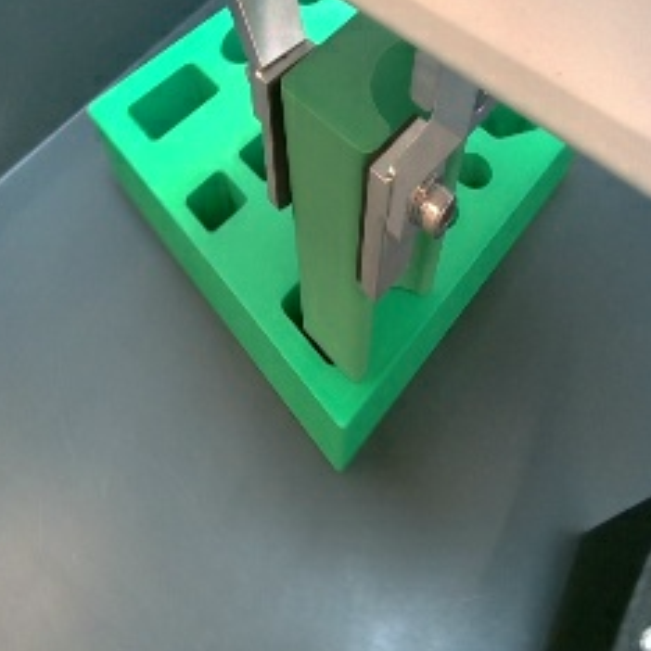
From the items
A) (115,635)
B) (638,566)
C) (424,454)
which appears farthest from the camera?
(424,454)

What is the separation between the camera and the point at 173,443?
0.23 metres

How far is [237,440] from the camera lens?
0.23 metres

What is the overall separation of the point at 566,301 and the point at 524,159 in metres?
0.07

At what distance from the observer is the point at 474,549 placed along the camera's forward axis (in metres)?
0.21

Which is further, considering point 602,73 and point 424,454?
point 424,454

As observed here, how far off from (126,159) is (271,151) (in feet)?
0.51

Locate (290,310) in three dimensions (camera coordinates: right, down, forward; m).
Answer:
(-0.018, -0.006, 0.220)

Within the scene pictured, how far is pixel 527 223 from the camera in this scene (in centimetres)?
28.8

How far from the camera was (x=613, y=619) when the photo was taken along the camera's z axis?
0.16m

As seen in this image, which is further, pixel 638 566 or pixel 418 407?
pixel 418 407

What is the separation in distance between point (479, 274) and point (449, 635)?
0.14 m

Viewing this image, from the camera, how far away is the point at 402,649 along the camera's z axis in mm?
197

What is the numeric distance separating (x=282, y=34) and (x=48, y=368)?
8.37 inches

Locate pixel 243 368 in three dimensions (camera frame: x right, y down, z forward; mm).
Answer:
(-48, 19, 252)

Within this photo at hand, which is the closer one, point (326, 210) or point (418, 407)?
point (326, 210)

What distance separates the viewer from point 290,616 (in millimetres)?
201

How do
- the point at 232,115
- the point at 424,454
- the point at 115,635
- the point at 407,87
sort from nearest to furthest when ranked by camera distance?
the point at 407,87
the point at 115,635
the point at 424,454
the point at 232,115

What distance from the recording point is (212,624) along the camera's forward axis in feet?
0.65

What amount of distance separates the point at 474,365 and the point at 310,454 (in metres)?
0.10

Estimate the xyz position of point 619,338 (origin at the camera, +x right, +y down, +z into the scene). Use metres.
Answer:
(0.176, 0.006, 0.265)

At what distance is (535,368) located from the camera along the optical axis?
0.26 metres

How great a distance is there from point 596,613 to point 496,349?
116mm
